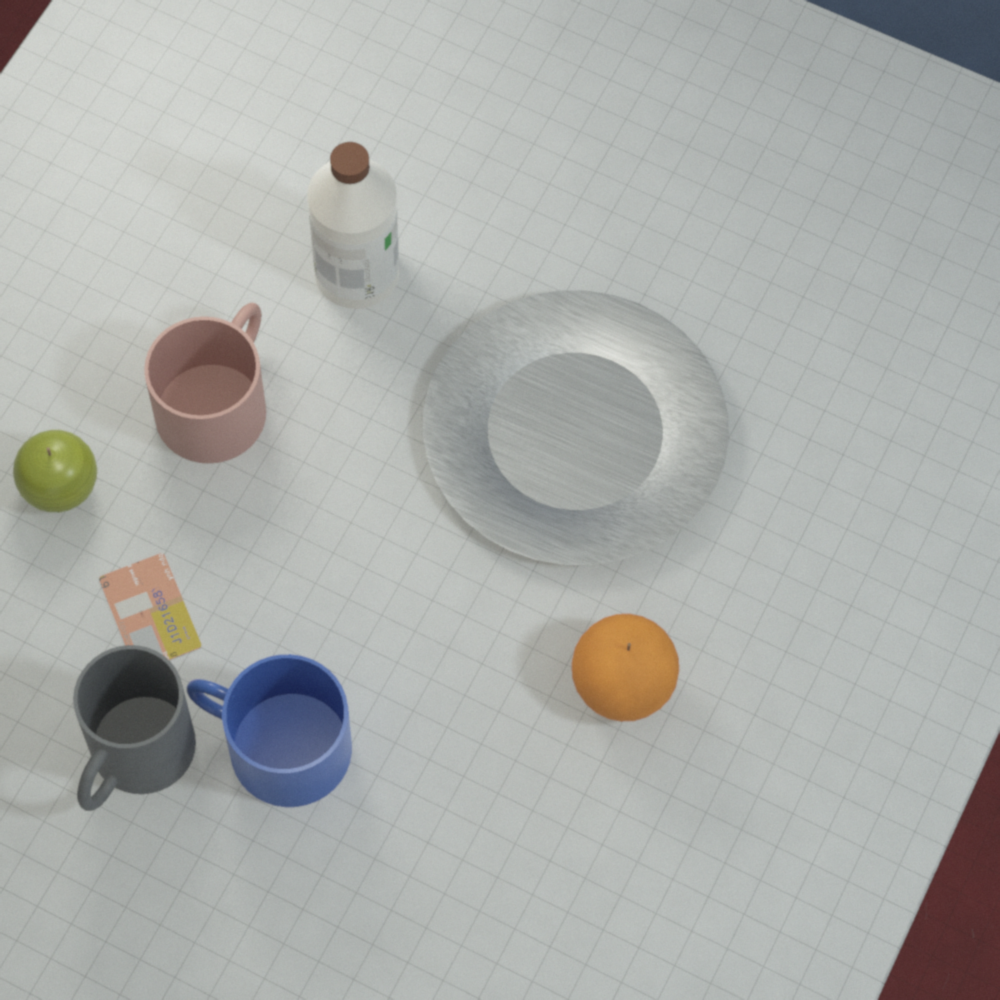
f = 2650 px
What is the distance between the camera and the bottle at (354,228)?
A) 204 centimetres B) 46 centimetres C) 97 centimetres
A) 204 centimetres
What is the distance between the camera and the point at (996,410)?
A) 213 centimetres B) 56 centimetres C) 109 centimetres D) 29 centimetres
A) 213 centimetres
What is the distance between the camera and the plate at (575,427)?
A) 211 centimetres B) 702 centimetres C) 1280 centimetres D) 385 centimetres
A) 211 centimetres
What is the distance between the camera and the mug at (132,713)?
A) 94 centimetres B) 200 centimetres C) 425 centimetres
B) 200 centimetres
